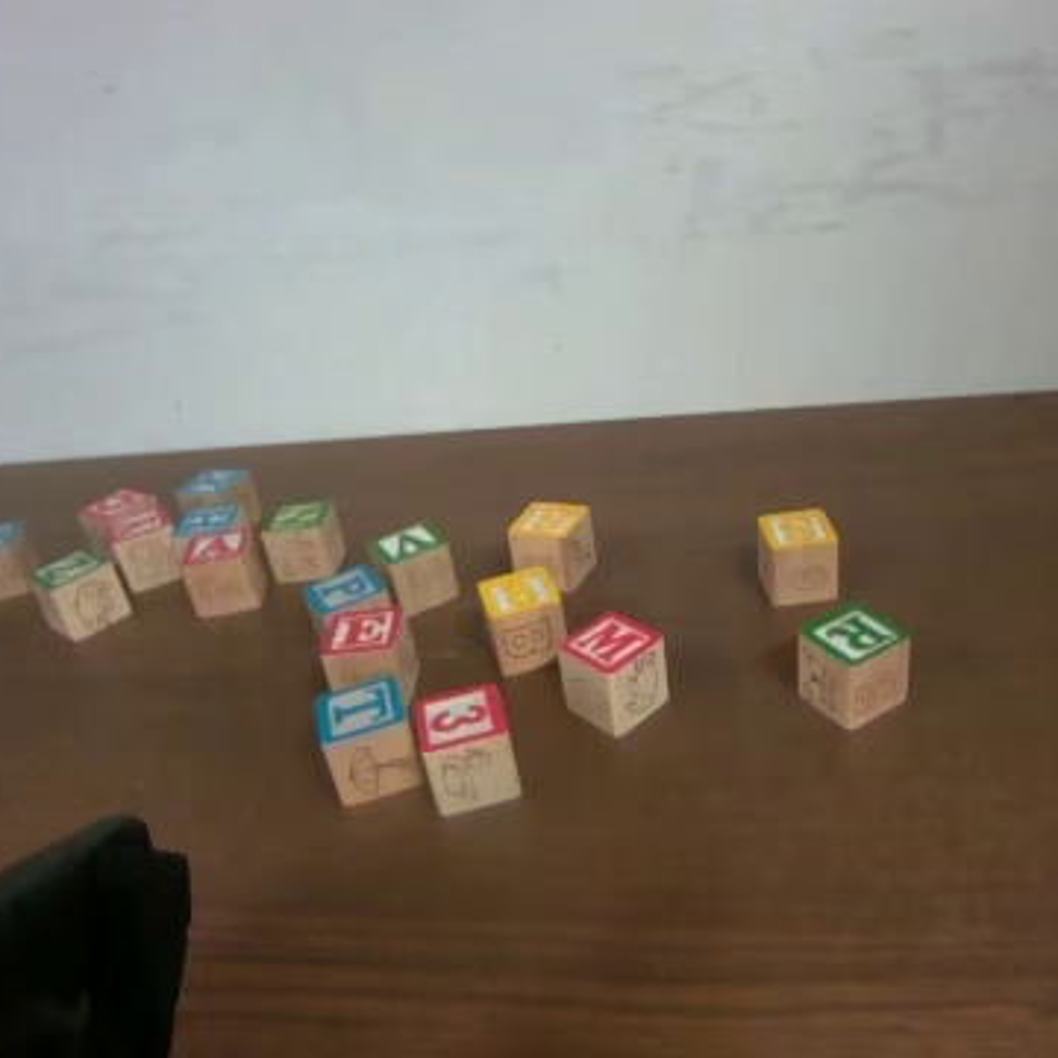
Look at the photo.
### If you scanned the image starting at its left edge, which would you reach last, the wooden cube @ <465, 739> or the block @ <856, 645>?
the block

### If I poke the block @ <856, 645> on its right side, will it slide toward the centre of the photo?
yes

